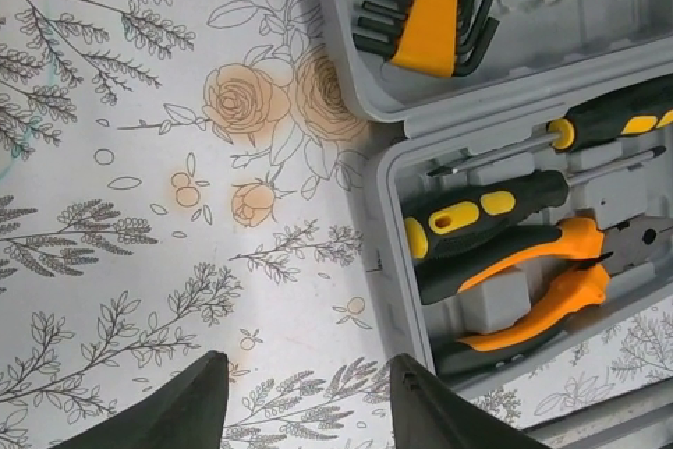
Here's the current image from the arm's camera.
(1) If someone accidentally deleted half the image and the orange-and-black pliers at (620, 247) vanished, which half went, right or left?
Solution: right
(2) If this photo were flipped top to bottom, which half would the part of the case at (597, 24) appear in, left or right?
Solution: right
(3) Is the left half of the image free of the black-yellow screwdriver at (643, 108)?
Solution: yes
